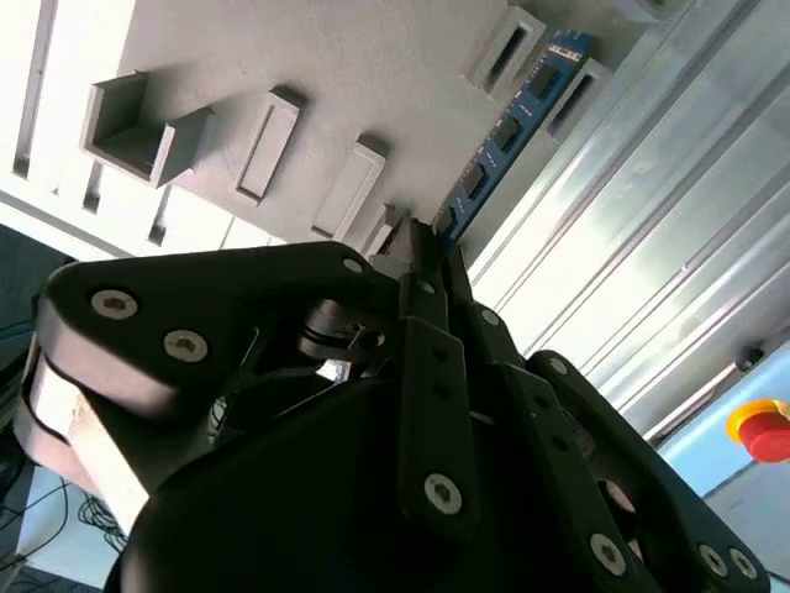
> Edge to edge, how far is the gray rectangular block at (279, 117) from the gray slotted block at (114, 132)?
22 mm.
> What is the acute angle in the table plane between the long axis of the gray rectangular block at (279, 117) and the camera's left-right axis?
62°.
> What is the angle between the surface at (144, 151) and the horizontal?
86°.
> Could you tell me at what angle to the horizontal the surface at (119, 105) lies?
87°.
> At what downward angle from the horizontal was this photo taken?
59°.
